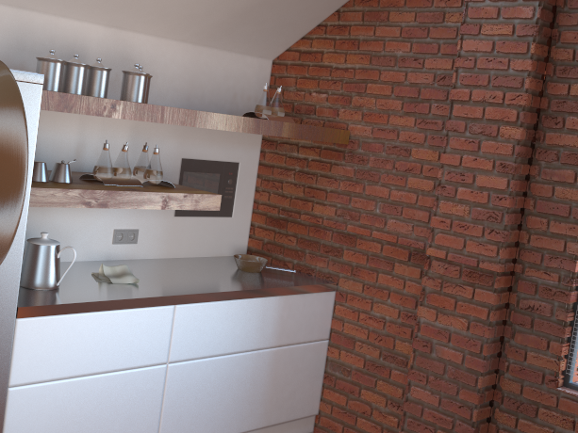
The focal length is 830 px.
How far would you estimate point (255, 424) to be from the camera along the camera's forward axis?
14.3ft

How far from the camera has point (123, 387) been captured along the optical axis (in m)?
3.64

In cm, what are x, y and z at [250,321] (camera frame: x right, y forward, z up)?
(-20, 417, -52)

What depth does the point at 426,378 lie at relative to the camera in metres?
4.12

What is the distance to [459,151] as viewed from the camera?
4.01m

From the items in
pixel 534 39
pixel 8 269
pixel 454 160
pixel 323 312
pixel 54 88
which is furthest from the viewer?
pixel 323 312

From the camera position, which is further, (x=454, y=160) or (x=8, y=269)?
(x=454, y=160)

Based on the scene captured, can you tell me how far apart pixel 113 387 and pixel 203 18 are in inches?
76.2

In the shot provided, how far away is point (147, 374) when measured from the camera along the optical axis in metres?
3.73

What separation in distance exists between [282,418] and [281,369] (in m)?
0.28

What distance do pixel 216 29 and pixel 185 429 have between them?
6.82 ft

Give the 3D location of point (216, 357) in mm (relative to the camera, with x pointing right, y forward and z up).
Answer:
(-353, 4037, -679)

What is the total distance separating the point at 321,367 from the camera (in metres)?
4.68

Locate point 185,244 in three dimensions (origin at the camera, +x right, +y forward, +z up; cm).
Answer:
(-59, 472, -16)

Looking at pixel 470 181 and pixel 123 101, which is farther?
pixel 470 181

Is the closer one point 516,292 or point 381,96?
point 516,292

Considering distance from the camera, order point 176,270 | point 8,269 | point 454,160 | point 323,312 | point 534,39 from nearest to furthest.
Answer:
1. point 8,269
2. point 534,39
3. point 454,160
4. point 176,270
5. point 323,312

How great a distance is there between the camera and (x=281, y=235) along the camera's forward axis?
194 inches

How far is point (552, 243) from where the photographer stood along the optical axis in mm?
3845

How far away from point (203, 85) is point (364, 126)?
93 cm

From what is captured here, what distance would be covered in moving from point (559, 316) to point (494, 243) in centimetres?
42

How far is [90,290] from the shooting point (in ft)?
11.8

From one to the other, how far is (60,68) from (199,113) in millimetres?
671
